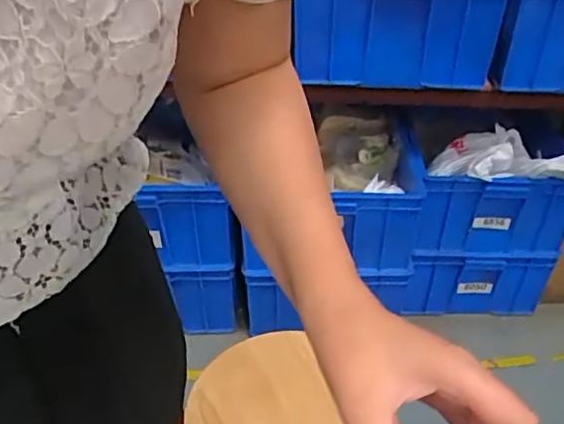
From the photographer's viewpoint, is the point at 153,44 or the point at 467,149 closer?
the point at 153,44

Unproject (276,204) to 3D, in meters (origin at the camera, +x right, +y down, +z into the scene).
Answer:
(-0.002, -0.004, 0.359)

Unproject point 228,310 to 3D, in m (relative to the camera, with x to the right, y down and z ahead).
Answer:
(-0.132, 0.255, 1.500)

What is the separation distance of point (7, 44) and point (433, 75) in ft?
3.38

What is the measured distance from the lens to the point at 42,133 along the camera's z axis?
27.0cm

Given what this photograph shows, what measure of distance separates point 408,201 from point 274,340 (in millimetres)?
566

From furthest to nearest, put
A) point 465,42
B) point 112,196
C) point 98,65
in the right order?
point 465,42 → point 112,196 → point 98,65

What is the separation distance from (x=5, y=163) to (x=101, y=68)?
59 millimetres

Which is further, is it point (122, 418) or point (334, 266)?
point (122, 418)

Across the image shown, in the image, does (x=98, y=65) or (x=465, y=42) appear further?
(x=465, y=42)

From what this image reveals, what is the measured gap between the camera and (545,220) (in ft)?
4.56

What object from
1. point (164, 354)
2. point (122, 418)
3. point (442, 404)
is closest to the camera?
point (442, 404)

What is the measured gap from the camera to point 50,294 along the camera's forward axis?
476mm

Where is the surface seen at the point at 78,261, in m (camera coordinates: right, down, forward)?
(-0.157, 0.041, 0.480)

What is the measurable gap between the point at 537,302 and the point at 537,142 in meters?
0.48

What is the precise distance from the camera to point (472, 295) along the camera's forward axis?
5.093ft

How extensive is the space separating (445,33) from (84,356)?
890mm

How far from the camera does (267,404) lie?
2.686ft

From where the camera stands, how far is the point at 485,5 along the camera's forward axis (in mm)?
1091

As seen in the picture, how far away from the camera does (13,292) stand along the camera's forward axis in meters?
0.45

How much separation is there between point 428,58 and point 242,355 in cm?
67.5

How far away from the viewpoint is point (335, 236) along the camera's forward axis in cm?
34.4

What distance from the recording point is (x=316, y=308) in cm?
31.2
